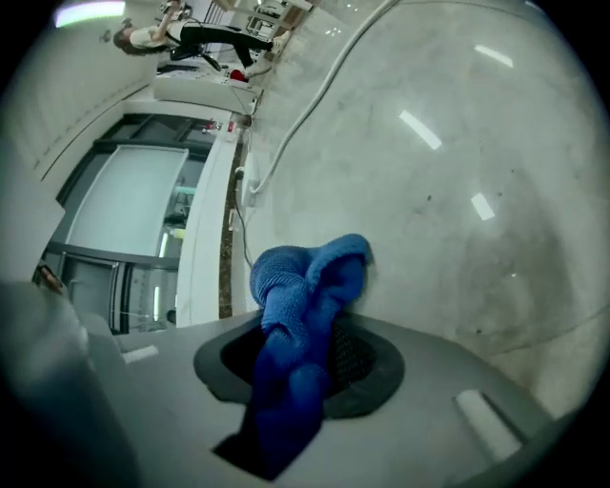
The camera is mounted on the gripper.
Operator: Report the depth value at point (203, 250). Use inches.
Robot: about 37.5 in
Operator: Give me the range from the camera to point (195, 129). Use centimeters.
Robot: about 171.4 cm
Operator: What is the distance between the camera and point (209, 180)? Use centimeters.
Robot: about 118.6 cm
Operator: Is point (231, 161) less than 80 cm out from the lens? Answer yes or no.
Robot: no
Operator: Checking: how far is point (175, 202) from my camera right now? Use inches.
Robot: about 49.3 in
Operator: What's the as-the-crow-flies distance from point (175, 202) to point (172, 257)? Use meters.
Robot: about 0.689 m
